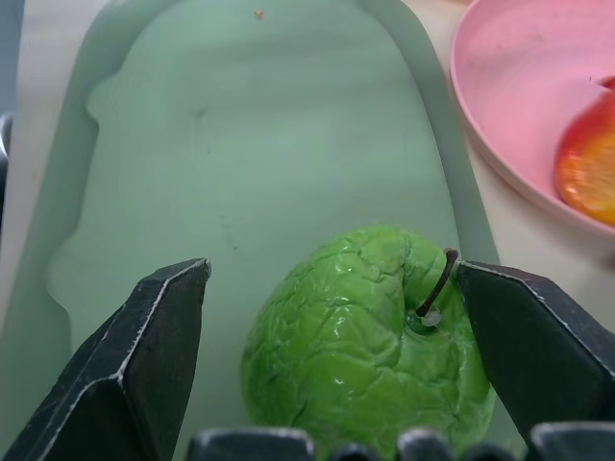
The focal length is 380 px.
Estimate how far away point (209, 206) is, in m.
0.174
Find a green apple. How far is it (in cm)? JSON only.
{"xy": [344, 364], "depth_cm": 7.6}
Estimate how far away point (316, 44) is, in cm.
22.4
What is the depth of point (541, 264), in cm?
16.9
